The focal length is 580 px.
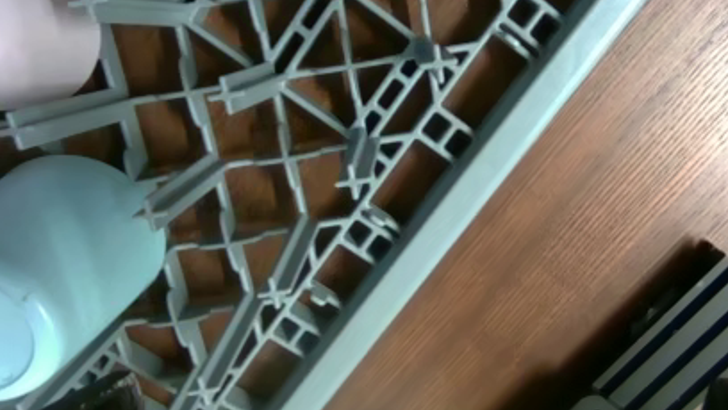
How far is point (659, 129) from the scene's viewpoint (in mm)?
289

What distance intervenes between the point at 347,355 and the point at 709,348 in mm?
199

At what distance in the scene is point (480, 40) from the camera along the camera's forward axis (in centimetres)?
26.4

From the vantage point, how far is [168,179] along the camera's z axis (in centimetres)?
29.9

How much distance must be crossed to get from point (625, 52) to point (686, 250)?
0.386 ft

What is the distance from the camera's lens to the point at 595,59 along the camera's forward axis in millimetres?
259

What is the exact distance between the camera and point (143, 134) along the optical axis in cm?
30.4

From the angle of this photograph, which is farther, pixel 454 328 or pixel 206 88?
pixel 454 328

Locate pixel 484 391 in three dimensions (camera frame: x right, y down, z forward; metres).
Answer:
(0.072, 0.111, 0.342)

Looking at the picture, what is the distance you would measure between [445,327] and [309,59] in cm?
16.6

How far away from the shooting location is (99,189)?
0.253 m

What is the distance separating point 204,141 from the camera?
0.992ft

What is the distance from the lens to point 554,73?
0.259m

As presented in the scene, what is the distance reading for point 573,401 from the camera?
0.337 meters

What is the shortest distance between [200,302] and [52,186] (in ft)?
0.351

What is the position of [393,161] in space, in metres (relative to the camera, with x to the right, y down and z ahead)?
(0.015, -0.022, 0.285)

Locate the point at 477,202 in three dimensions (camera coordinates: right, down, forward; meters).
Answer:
(0.055, -0.001, 0.278)

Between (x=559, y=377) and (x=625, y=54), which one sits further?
(x=559, y=377)

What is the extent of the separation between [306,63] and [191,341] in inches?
6.27

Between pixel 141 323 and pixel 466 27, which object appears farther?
pixel 141 323

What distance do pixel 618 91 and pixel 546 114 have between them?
0.049 m
